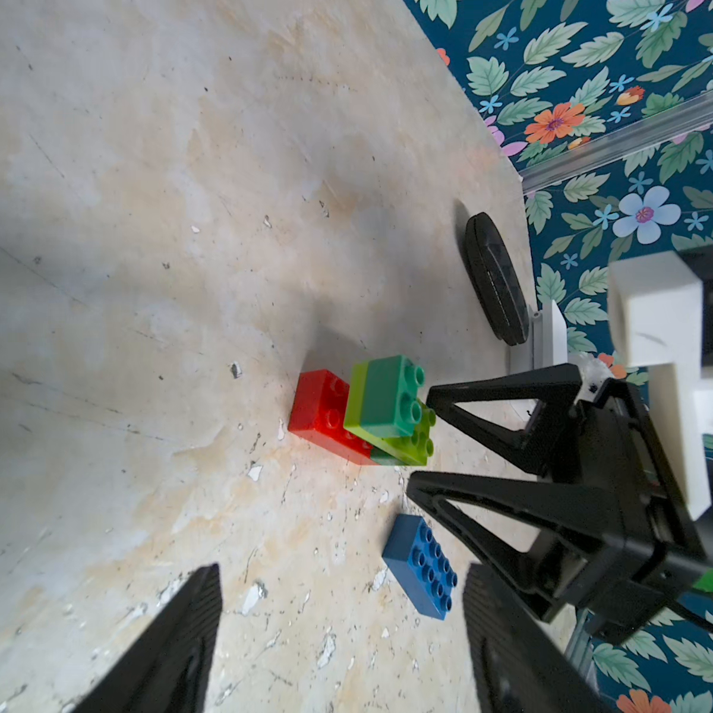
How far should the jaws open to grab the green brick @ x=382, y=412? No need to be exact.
0.03 m.
